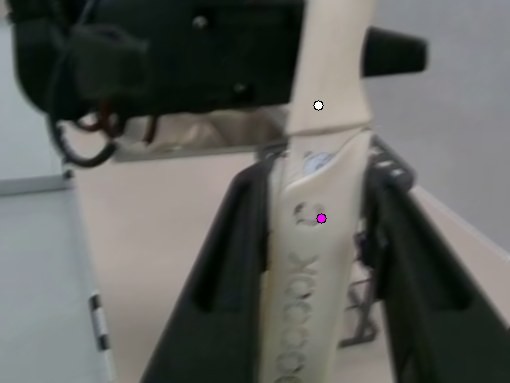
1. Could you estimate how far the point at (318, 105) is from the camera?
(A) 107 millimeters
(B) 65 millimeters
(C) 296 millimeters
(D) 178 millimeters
A
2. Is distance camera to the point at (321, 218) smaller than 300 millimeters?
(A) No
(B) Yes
B
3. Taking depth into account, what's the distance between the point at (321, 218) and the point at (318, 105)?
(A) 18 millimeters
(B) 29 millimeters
B
